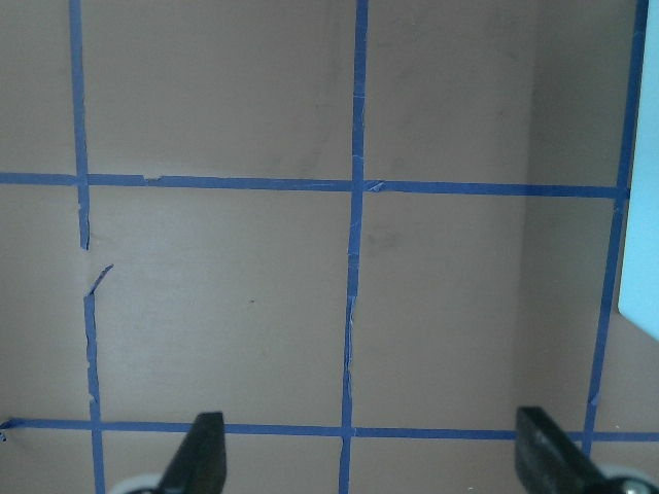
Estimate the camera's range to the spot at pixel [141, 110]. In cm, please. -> Estimated at 41.8 cm.
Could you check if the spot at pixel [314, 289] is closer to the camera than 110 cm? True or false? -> true
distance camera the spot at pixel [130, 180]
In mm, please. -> Its depth is about 429 mm.
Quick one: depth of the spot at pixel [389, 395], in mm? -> 465 mm from the camera.
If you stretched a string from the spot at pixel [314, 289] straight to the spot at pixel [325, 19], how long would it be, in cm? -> I get 23.6 cm.
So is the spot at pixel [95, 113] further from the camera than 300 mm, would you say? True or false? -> true
